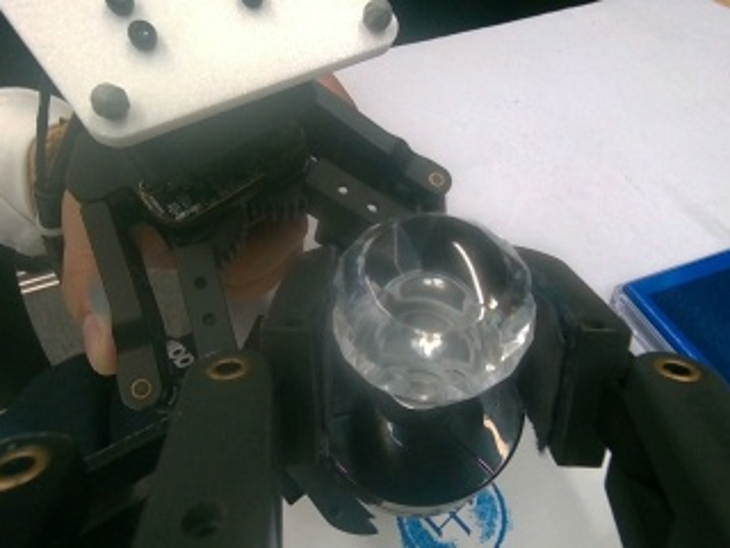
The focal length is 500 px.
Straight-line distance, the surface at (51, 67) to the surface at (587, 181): 28 centimeters.
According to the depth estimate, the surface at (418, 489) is 9 centimeters from the camera.
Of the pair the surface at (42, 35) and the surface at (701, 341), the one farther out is the surface at (701, 341).
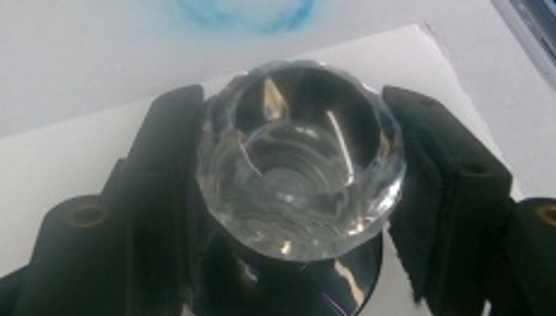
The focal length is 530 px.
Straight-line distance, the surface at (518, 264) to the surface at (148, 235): 5 centimeters.
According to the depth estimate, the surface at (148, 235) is 8 centimeters from the camera.
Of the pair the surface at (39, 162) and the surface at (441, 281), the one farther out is the surface at (39, 162).
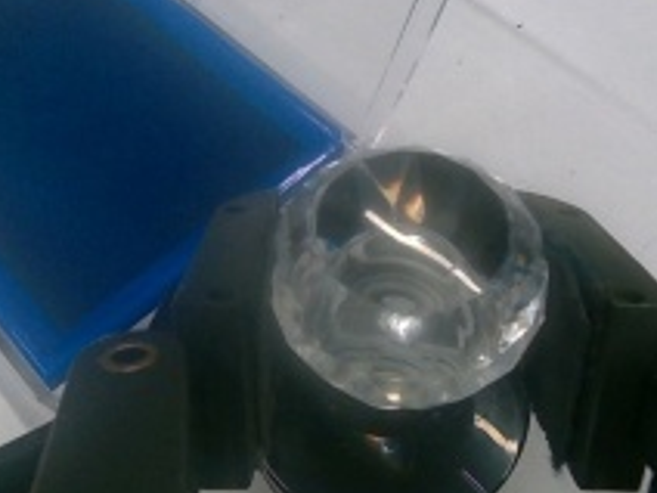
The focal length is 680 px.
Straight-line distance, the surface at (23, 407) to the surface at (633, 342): 12 centimeters.
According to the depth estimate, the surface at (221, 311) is 8 centimeters from the camera.
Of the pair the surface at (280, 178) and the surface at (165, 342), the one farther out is the surface at (280, 178).
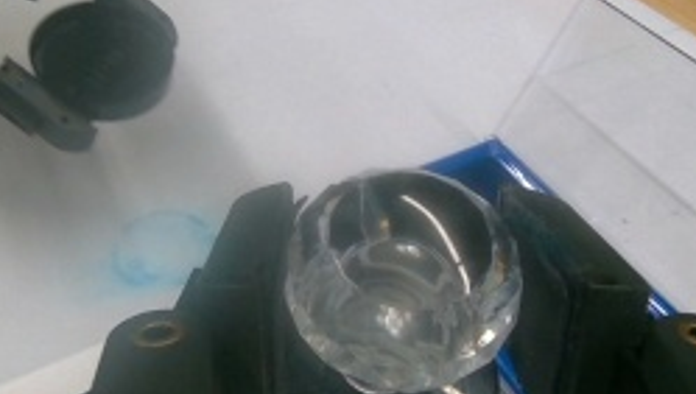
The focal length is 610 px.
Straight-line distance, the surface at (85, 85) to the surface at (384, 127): 17 centimeters.
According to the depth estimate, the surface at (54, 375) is 23 centimeters from the camera.
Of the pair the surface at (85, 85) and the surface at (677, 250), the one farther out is the surface at (677, 250).
